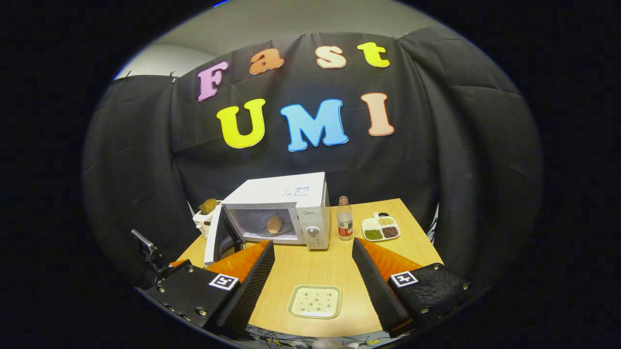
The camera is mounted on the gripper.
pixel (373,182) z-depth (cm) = 89.0
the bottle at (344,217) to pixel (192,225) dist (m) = 1.085
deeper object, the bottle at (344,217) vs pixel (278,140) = pixel (278,140)
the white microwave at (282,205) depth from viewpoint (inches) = 19.8
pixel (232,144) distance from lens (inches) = 33.1
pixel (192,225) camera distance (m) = 0.856
